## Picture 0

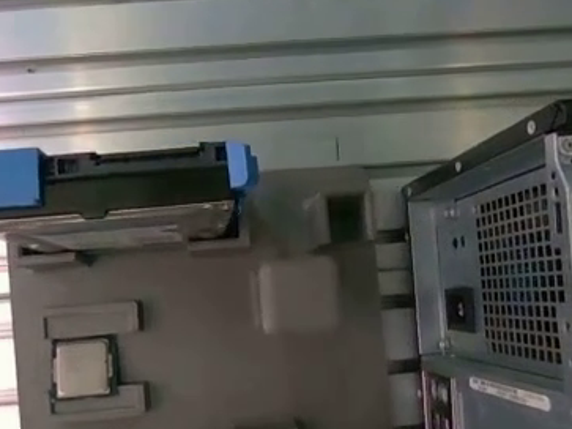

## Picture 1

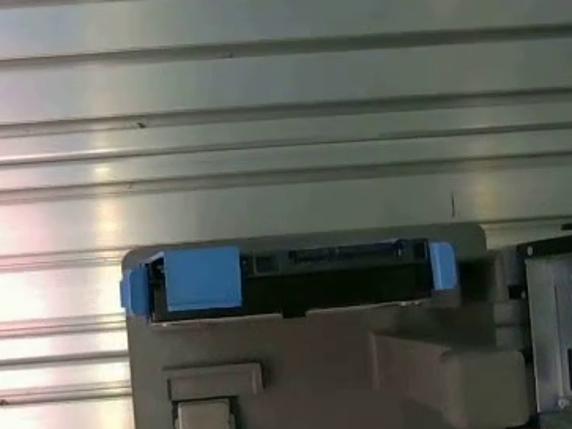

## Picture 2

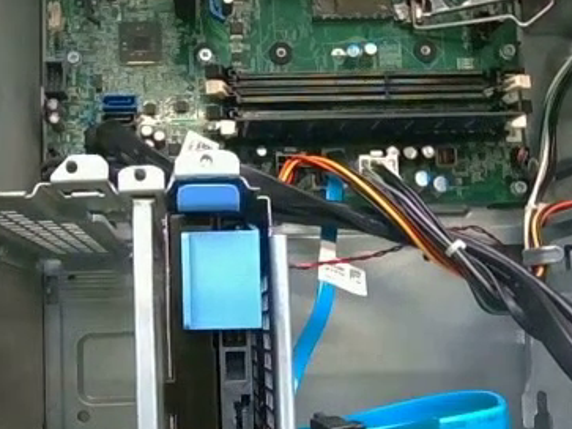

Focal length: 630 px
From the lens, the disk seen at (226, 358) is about 169 millimetres away.
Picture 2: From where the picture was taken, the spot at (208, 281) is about 166 millimetres away.
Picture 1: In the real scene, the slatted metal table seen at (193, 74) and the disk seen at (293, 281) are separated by 206 millimetres, point to point.
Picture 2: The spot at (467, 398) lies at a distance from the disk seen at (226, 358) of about 77 millimetres.
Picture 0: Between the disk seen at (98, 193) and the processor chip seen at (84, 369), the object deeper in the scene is the processor chip.
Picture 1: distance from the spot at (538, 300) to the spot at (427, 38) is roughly 174 millimetres
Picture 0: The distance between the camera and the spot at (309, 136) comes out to 393 millimetres.
